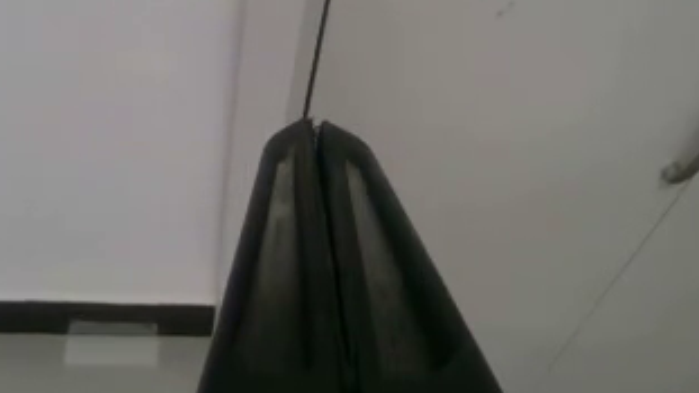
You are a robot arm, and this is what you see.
Q: What's the camera depth reading for point (95, 19)?
A: 66.0 cm
Q: What's the camera depth reading for point (457, 81)?
A: 40.0 cm
Q: What's the camera depth reading for the cabinet doors at (551, 169)?
A: 46.5 cm
Q: What's the camera depth reading for point (684, 340)?
A: 65.1 cm
Q: What's the camera depth reading for point (540, 297)?
A: 57.0 cm
Q: What's the camera depth reading for point (223, 10)?
A: 67.6 cm
Q: Distance of point (95, 19) relative to the cabinet doors at (551, 169)?
A: 43.8 cm
